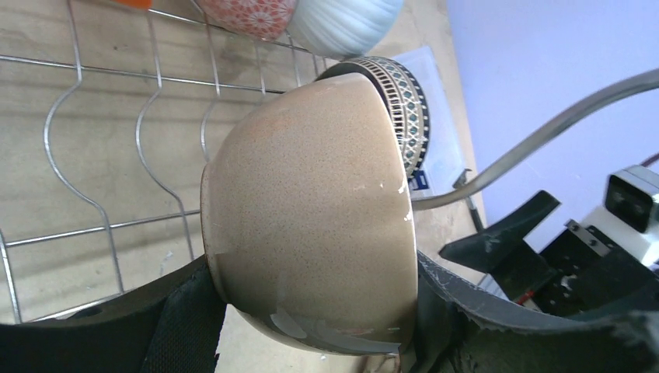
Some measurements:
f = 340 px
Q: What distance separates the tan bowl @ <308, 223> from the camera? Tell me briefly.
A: The tan bowl @ <308, 223> lies at roughly 10 centimeters from the camera.
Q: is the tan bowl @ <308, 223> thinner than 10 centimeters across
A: yep
